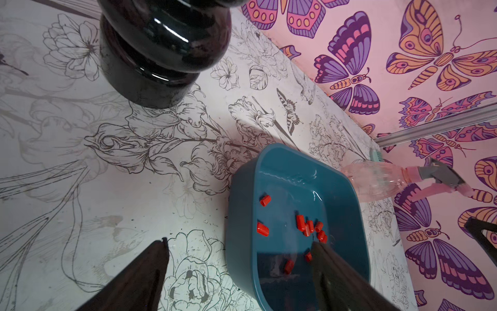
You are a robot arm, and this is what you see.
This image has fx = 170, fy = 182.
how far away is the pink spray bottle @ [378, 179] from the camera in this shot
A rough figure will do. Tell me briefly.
Around 37 centimeters.

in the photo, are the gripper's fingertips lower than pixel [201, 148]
Yes.

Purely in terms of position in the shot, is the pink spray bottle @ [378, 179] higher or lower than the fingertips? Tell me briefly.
The pink spray bottle @ [378, 179] is higher in the shot.

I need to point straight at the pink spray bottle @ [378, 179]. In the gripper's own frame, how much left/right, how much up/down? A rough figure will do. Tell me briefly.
Go 30 centimeters right and 13 centimeters down.

